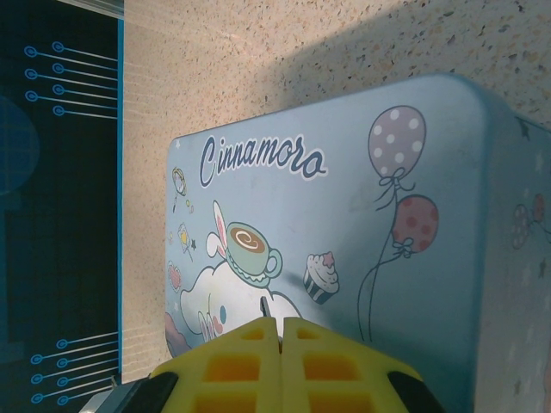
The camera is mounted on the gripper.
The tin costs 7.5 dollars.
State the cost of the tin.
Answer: 7.5 dollars
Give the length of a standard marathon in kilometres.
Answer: About 42.2 kilometres
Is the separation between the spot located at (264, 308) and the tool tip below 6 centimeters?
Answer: yes
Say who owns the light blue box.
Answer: I can't tell from the photo who owns the box.
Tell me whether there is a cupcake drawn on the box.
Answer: Yes, a cupcake is drawn on the box.
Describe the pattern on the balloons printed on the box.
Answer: Polka dots
